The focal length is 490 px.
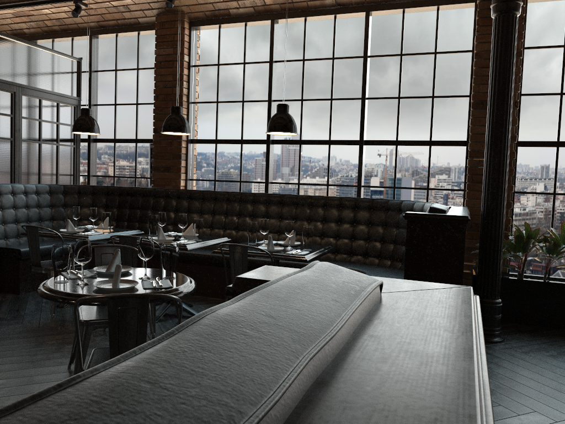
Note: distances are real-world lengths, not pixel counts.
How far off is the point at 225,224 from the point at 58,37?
166 inches

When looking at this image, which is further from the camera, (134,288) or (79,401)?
(134,288)

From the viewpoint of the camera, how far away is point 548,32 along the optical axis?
528 cm

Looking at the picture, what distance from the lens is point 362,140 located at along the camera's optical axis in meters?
5.96

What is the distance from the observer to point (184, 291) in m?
2.66

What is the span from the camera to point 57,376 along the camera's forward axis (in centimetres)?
326

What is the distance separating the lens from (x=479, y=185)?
5.40m

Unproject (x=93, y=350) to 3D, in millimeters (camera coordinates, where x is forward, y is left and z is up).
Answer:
(2480, 958, -703)

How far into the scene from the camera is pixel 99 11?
6906 mm

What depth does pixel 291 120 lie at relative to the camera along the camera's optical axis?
4.30 meters

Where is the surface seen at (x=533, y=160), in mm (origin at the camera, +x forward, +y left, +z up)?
(5387, -2767, 562)

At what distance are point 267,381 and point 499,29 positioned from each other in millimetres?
4641

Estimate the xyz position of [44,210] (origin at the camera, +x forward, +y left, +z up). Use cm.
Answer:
(625, 303, 2)

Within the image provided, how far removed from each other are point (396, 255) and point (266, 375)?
486cm

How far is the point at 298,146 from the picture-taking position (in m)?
6.34

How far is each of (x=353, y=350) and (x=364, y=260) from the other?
4894mm

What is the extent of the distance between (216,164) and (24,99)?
8.66ft

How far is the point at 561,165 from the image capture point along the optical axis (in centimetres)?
530

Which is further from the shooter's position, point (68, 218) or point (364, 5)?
point (364, 5)

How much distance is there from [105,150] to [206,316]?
24.4 feet

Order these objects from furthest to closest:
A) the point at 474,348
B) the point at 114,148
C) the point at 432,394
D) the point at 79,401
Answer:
the point at 114,148
the point at 474,348
the point at 432,394
the point at 79,401

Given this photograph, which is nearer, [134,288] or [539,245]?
[134,288]

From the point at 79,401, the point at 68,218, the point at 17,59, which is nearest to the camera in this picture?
the point at 79,401
